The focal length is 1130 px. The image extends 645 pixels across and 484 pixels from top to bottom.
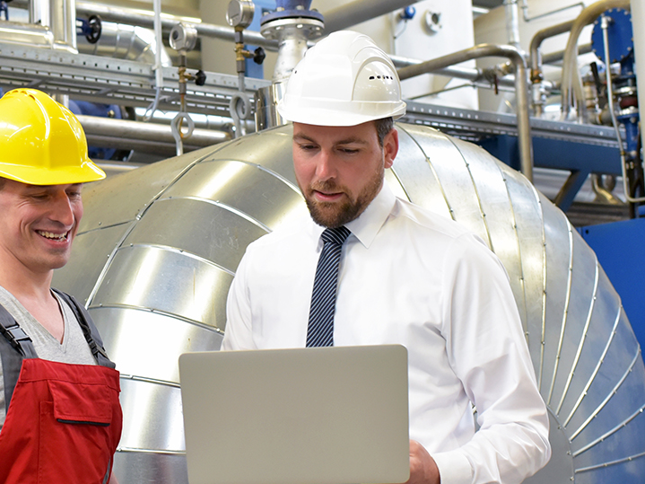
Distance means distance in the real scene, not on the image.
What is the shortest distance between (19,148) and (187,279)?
83cm

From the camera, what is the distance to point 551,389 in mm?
2653

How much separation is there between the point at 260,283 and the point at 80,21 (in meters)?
5.26

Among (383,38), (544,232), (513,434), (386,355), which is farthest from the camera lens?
(383,38)

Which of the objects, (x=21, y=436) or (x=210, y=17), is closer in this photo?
(x=21, y=436)

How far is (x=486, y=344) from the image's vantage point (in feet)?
5.67

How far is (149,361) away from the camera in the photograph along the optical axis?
2.36 m

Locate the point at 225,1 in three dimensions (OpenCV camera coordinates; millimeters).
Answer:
(-655, -1625, 7591)

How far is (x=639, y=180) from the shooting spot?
5.06m

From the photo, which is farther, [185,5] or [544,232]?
[185,5]

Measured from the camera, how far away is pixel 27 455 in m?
1.55

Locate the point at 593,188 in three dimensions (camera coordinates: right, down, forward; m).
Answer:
(1.41, -0.28, 6.13)

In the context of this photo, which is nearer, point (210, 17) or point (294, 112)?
point (294, 112)

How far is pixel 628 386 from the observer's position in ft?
9.50

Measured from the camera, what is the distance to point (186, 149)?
5.20 meters

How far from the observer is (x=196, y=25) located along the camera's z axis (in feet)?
13.3

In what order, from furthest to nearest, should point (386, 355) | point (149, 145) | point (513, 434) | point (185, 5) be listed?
point (185, 5) → point (149, 145) → point (513, 434) → point (386, 355)

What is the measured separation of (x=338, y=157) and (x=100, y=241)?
1.04m

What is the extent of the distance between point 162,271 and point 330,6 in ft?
15.3

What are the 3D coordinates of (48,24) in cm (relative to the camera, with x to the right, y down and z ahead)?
(-115, -92, 464)

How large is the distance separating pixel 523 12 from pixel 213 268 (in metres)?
6.06

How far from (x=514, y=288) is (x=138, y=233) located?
2.89 ft

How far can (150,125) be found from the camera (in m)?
4.63
